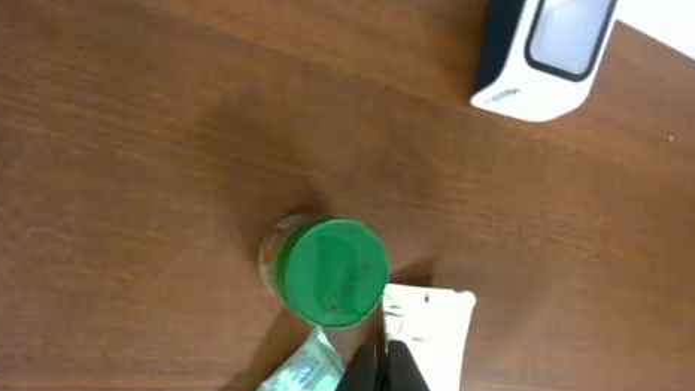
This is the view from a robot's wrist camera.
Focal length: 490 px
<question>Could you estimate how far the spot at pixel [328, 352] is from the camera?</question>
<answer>About 34.6 cm.</answer>
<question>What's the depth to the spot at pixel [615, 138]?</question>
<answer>About 49.6 cm.</answer>
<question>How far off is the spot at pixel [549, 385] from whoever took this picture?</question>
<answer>About 45.8 cm.</answer>
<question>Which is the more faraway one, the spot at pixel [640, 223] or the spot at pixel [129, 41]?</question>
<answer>The spot at pixel [640, 223].</answer>
